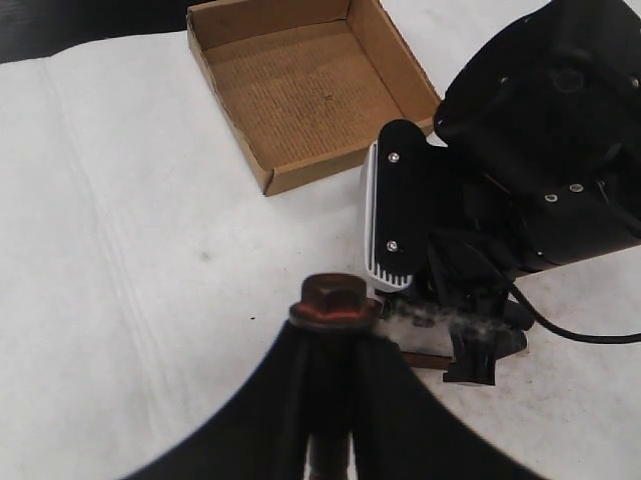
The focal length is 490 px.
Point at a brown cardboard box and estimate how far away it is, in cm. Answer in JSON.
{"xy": [307, 77], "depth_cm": 42.6}
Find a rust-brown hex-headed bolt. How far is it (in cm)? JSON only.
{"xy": [335, 302], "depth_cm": 10.5}
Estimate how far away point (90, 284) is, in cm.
31.7
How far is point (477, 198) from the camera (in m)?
0.238
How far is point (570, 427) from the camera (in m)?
0.356
